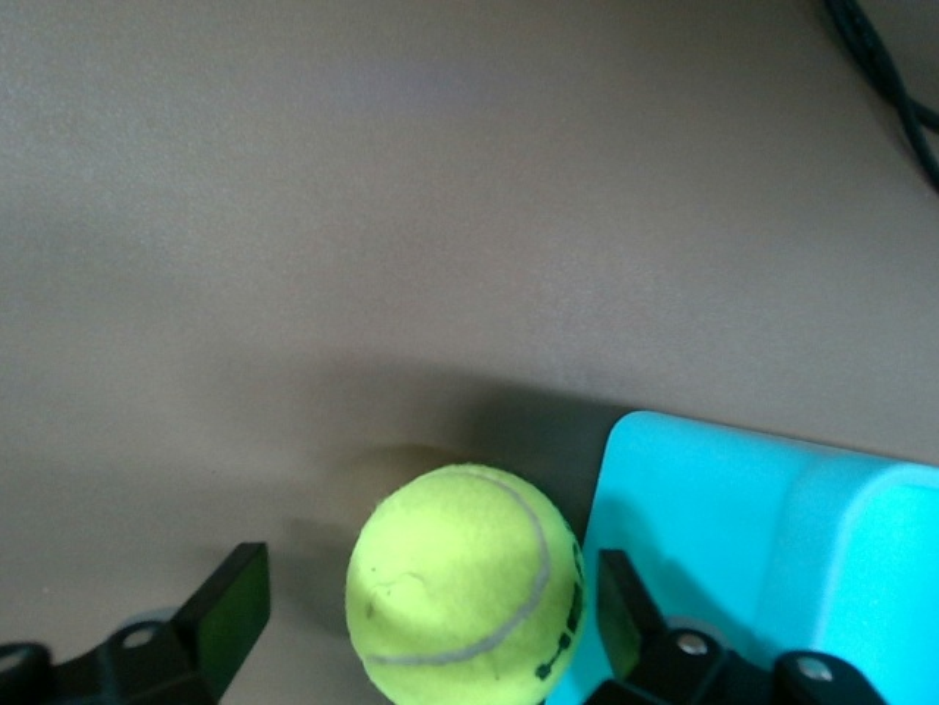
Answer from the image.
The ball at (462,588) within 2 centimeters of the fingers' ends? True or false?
False

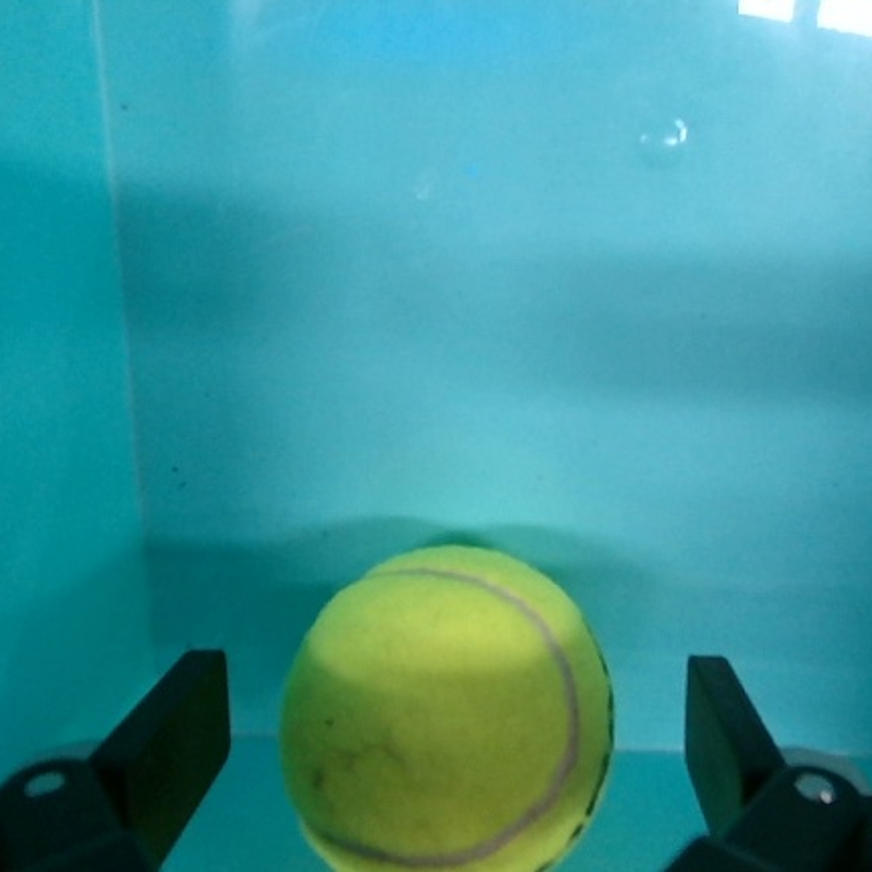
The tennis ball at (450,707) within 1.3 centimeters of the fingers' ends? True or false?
False

